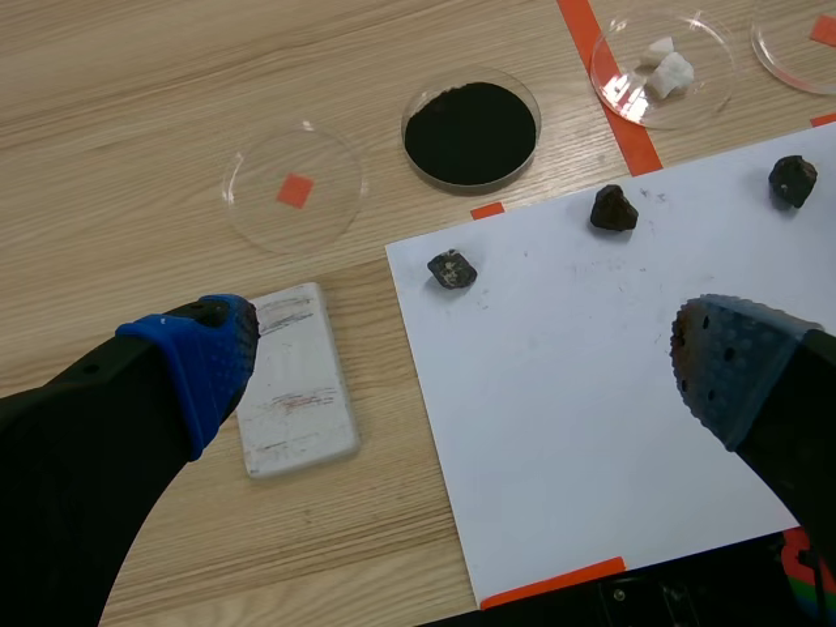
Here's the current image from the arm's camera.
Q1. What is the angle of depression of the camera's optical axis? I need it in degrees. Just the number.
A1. 72

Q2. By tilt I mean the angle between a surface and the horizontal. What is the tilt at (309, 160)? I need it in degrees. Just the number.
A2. 0

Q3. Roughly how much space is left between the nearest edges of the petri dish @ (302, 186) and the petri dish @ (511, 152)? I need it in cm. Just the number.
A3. 2.9

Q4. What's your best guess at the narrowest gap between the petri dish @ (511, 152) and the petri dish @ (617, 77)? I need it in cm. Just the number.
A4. 3.9

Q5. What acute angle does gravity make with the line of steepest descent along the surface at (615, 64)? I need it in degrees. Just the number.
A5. 89

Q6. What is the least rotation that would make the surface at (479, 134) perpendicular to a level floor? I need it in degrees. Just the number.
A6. 88

